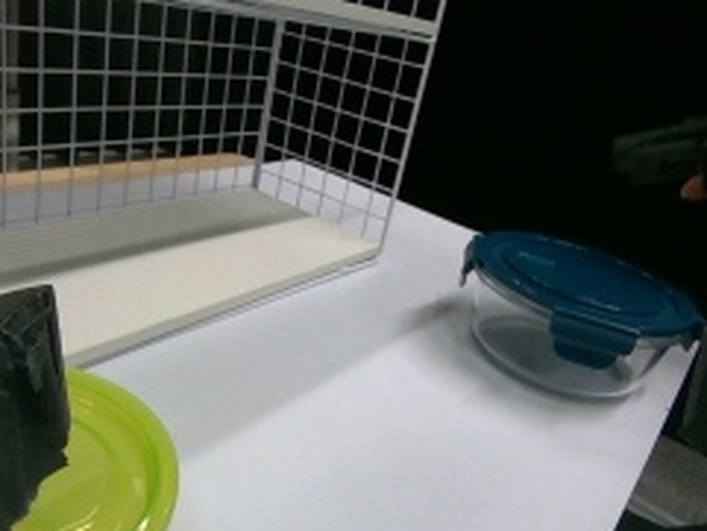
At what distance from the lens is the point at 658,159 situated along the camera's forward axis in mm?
436

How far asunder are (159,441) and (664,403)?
14.50 inches

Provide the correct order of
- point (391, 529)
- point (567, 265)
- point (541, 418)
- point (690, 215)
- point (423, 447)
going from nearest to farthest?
point (391, 529), point (423, 447), point (541, 418), point (567, 265), point (690, 215)

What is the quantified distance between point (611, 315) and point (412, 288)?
0.578 feet

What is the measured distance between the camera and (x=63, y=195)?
52.1cm

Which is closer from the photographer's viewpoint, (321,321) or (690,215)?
(321,321)

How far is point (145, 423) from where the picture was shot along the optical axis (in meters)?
0.203

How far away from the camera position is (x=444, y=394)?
0.389 metres

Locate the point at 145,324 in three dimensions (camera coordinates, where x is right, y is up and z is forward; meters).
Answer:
(-0.118, -0.033, 0.353)

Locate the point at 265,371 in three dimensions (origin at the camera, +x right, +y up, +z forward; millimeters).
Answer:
(-51, -61, 364)

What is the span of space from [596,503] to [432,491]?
0.293 ft

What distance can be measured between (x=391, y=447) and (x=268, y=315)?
14.0 cm

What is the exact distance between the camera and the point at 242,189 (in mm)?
616

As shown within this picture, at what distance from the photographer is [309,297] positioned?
46.8cm

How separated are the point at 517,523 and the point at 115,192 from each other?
43.2cm

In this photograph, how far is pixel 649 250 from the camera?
1.232 metres

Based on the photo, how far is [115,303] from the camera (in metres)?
0.364

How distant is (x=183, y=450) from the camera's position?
0.942 ft

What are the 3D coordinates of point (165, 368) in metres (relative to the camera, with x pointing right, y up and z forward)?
(-0.103, -0.057, 0.342)

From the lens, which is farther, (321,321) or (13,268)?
(321,321)

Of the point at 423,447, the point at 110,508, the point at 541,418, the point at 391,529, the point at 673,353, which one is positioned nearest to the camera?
the point at 110,508

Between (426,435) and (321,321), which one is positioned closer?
(426,435)

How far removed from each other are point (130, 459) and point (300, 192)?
1.683ft
